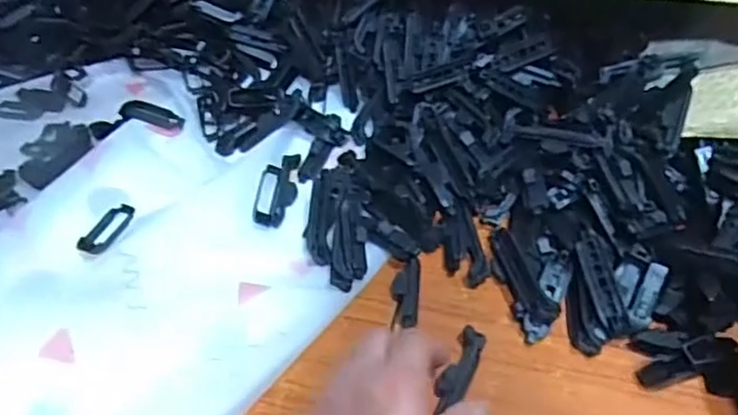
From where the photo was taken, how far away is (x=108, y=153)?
21.70 inches

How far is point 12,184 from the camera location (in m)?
0.558

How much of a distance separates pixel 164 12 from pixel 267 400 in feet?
1.357

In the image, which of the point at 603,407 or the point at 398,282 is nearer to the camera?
the point at 603,407

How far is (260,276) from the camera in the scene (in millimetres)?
481

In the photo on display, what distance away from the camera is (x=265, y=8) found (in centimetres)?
64.6

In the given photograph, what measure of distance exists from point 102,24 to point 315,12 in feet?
0.735

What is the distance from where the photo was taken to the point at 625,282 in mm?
452

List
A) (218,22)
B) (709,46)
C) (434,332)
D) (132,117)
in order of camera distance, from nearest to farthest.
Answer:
(434,332), (709,46), (132,117), (218,22)

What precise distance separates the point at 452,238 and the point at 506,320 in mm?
73

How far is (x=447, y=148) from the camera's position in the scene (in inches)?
20.04

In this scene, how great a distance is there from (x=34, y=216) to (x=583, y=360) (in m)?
0.415

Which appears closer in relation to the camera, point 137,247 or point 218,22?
point 137,247

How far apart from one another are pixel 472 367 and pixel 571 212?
14.8 cm

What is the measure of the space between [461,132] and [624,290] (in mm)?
168

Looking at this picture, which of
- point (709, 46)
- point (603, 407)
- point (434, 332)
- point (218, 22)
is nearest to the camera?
point (603, 407)

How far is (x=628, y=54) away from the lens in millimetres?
520

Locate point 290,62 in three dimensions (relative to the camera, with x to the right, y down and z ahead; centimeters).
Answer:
(-7.7, -14.1, 63.2)

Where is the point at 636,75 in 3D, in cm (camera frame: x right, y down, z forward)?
(21.0, -10.4, 50.9)

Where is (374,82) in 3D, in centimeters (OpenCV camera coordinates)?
(0.5, -11.3, 58.5)

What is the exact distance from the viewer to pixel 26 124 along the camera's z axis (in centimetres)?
61.8

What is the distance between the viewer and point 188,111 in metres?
0.595

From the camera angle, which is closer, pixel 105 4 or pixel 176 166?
pixel 176 166
